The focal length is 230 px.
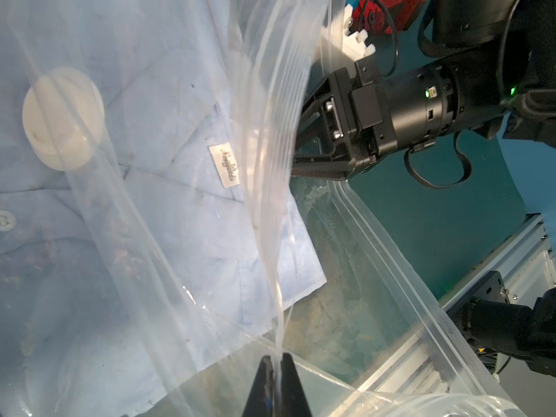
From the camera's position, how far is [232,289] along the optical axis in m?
0.185

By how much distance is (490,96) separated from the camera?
164 mm

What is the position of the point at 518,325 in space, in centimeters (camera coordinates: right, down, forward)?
(30.4, 13.8, 29.1)

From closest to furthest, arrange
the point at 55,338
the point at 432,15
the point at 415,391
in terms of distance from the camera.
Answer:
1. the point at 55,338
2. the point at 432,15
3. the point at 415,391

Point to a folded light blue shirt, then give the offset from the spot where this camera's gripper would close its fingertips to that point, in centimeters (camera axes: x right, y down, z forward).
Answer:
[163,216], offset (-8.3, -4.6, 7.4)

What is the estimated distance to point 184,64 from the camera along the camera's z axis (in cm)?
17.0

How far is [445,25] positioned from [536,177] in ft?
1.488

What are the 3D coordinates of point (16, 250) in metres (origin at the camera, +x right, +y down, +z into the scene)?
(-0.149, 0.022, 0.132)

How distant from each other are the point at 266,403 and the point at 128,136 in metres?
0.166

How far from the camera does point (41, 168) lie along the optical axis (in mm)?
139

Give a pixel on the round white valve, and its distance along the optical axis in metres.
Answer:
(62,119), 0.141 metres

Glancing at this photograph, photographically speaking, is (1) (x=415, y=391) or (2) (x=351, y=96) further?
(1) (x=415, y=391)

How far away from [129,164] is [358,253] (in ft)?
0.821

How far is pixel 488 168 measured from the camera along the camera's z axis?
1.359 feet

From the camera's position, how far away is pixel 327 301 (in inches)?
10.35

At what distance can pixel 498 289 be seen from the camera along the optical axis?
38.0cm

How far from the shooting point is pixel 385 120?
0.165 m

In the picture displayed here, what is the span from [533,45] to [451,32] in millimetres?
45

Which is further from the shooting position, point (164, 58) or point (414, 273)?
point (414, 273)
